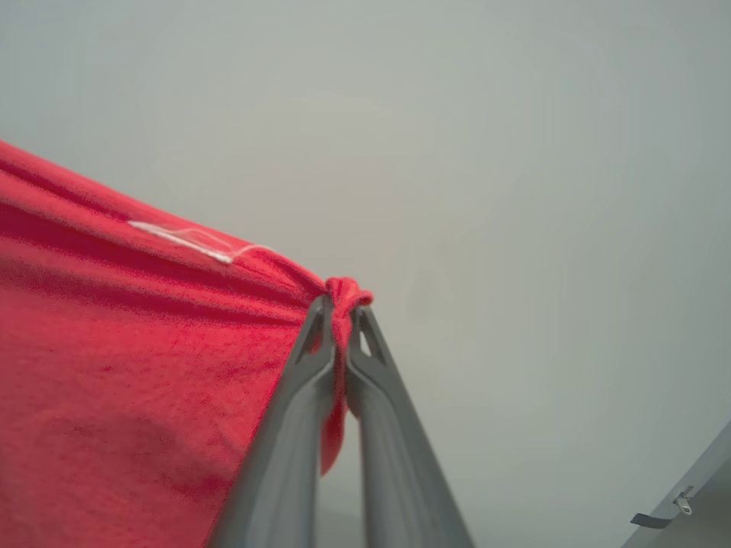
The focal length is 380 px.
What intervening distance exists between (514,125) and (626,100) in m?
0.082

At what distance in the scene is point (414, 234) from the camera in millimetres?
377

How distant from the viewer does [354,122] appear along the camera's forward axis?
35.0cm

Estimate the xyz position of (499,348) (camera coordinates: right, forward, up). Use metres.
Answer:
(0.141, 0.410, -0.079)

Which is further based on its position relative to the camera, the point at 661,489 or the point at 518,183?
the point at 661,489

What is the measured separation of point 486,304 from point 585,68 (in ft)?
0.713

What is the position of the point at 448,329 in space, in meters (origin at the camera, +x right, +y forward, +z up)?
(0.088, 0.411, -0.060)

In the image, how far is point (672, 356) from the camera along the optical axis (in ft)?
1.248

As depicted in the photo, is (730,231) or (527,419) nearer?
(730,231)

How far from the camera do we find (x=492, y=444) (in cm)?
46.4

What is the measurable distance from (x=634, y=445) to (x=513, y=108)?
0.384 meters

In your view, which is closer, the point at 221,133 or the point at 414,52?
the point at 414,52

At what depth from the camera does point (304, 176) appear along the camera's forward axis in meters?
0.384

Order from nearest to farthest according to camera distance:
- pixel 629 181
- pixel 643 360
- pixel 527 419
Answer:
pixel 629 181 < pixel 643 360 < pixel 527 419

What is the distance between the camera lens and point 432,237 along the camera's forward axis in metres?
0.374

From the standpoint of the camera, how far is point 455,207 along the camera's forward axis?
359 millimetres

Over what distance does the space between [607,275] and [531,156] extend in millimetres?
133

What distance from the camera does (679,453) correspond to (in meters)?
0.423

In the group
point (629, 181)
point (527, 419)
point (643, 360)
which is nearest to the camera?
point (629, 181)

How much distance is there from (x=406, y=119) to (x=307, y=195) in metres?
0.123

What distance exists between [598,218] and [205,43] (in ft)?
1.392

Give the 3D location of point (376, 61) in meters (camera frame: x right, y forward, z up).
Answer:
(0.010, 0.347, 0.198)

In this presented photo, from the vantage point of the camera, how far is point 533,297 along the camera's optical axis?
0.381 meters
